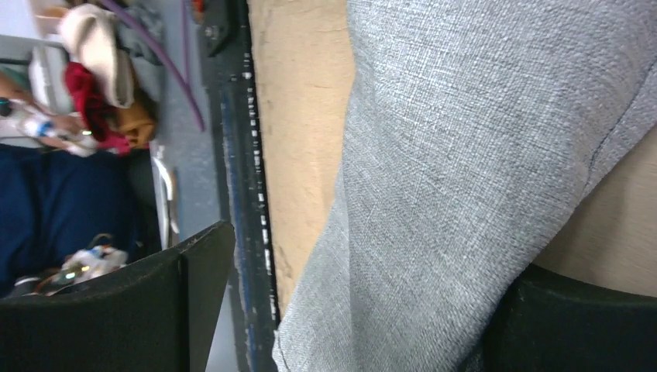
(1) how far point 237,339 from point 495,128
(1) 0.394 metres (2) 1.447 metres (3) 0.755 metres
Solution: (1)
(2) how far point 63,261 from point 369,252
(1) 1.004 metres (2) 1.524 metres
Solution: (1)
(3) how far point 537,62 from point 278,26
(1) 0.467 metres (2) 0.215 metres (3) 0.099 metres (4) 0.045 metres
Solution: (2)
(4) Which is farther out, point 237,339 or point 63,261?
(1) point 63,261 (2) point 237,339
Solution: (1)
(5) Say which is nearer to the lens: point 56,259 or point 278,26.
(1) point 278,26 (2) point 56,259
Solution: (1)
